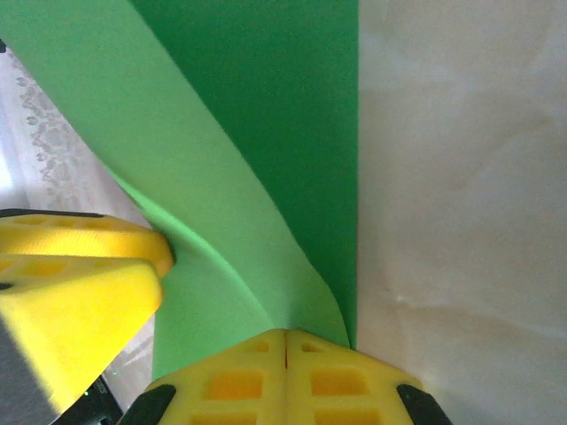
In this image, the depth of the spot at pixel (71, 259) is roughly 3.9 in.
The range from the camera to the spot at pixel (410, 297) is 2.5 in.
By my estimate, the spot at pixel (314, 29) is 2.4 in from the camera.
The camera sees the spot at pixel (369, 163) at a depth of 2.4 in.
